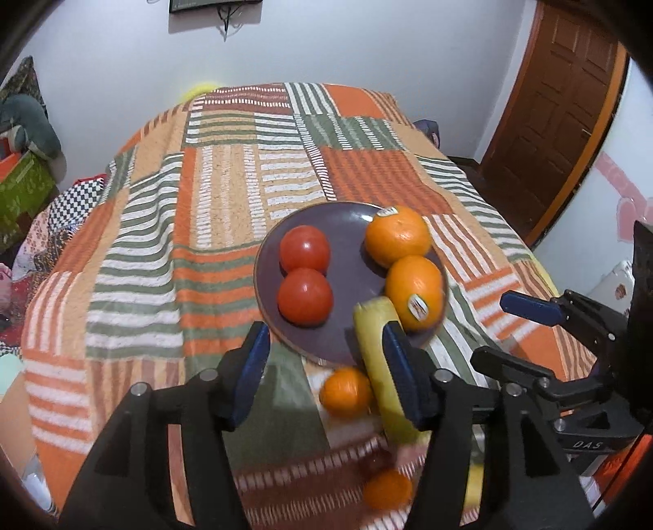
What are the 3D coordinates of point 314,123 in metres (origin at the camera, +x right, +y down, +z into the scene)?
(-0.025, -0.267, 0.425)

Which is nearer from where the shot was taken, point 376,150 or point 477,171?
point 376,150

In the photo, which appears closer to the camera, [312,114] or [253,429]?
[253,429]

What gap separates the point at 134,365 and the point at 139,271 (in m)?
0.111

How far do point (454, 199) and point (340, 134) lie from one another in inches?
9.30

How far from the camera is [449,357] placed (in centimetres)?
19.6

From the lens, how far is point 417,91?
121.6 centimetres

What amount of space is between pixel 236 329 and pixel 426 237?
0.195m

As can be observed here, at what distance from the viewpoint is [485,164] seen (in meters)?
1.743

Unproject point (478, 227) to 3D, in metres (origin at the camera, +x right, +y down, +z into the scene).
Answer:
(0.229, -0.055, 0.327)

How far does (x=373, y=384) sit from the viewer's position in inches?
6.14

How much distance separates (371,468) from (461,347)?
0.439 ft

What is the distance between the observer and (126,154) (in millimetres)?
330

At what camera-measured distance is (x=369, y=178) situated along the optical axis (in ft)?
1.218

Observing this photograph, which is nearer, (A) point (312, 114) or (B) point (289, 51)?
(A) point (312, 114)

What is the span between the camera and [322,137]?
15.79 inches

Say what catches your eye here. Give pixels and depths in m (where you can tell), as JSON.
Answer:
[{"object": "dark purple plate", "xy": [351, 261], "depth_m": 0.260}, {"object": "small tangerine", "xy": [346, 392], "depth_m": 0.150}, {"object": "bed", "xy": [229, 196], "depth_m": 0.296}, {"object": "yellow banana", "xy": [378, 347]}]

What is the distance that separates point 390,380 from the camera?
0.496ft
